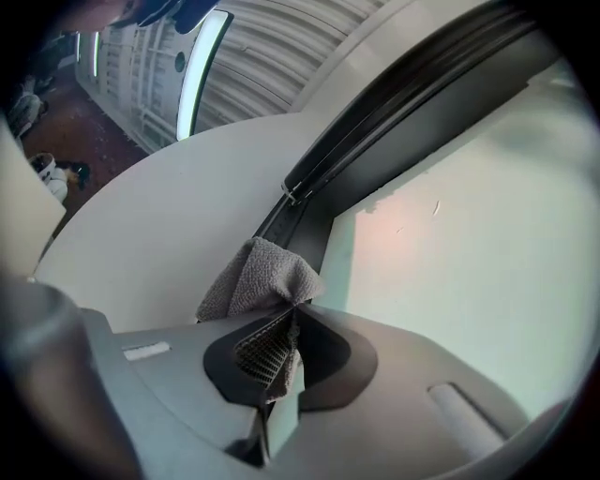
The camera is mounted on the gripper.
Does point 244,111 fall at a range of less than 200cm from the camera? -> Yep
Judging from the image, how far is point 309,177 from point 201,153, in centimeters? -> 25.7
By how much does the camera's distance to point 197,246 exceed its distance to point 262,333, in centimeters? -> 12.1
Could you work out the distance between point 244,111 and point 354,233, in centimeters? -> 163.6
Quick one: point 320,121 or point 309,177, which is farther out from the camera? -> point 320,121
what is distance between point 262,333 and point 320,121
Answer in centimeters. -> 115.2
